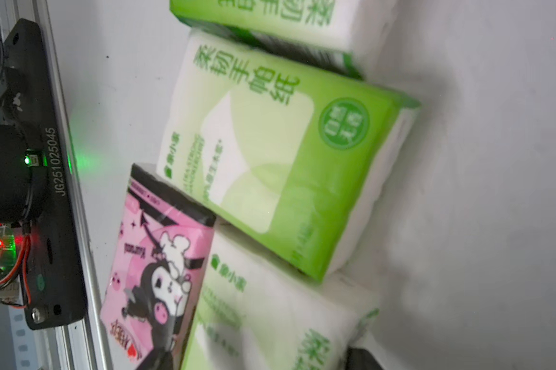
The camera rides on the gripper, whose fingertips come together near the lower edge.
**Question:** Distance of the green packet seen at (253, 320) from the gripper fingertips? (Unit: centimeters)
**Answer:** 1.2 centimeters

